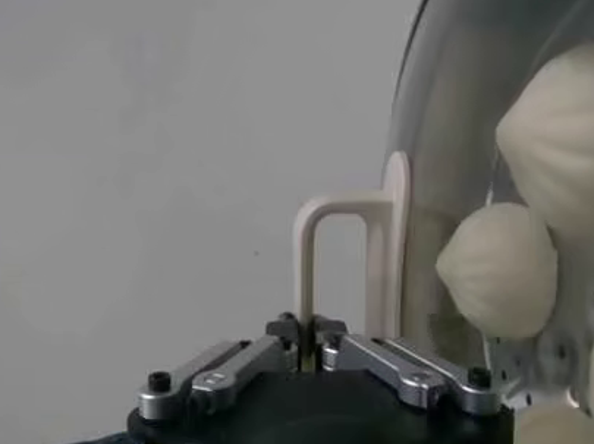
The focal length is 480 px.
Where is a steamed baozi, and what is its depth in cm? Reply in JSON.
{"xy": [497, 261], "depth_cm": 24.5}
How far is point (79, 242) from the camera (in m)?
0.558
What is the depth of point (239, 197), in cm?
53.4
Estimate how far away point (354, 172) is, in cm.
52.5
